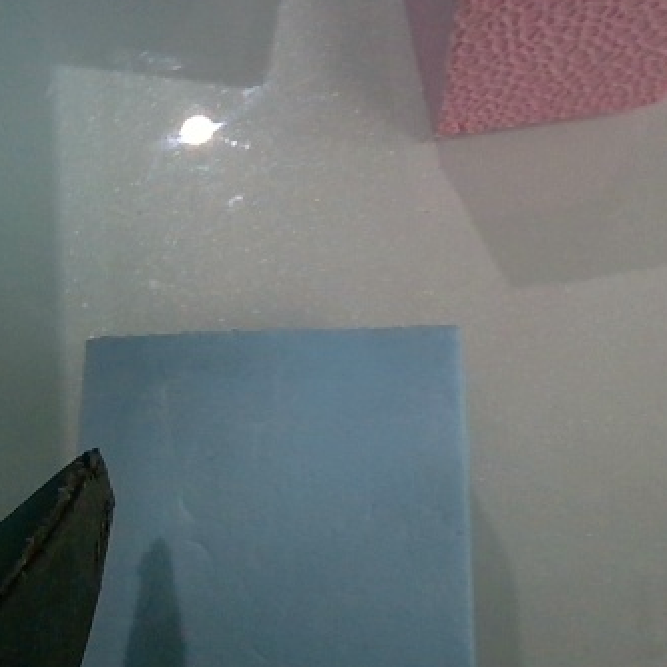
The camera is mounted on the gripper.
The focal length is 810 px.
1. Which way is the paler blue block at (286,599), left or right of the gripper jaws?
left
